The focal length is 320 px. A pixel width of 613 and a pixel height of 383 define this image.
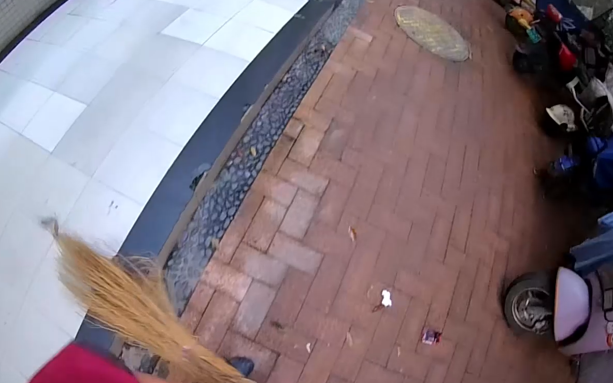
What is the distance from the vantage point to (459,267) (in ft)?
4.798

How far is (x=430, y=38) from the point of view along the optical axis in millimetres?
2205

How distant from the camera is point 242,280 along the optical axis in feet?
3.974

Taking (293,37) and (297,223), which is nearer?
(297,223)

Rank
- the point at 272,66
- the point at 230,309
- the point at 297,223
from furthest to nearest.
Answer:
the point at 272,66 → the point at 297,223 → the point at 230,309

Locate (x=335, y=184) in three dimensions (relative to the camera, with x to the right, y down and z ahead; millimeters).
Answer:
(136, -32, 1471)

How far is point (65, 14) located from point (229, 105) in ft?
5.068

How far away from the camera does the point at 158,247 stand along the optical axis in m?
1.036

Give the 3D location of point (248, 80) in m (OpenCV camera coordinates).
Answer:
(-0.268, -0.541, 1.456)

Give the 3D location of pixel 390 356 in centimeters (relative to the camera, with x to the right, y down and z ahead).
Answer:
(38.0, 70.2, 121.4)

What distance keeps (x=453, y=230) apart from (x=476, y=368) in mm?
725

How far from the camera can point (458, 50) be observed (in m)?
2.250

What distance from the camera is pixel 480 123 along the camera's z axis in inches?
75.09

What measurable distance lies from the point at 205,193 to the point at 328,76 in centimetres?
98.4

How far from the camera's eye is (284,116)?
159.9 centimetres

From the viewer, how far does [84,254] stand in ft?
3.078

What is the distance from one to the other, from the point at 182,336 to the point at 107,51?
1.487m

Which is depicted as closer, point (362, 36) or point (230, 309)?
point (230, 309)

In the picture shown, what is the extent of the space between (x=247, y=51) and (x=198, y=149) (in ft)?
2.066

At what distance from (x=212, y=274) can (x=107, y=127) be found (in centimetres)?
79.3

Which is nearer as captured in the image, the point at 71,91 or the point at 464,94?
the point at 71,91

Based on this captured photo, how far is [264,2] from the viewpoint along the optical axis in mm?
1754

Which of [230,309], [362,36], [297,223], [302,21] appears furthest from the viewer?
[362,36]
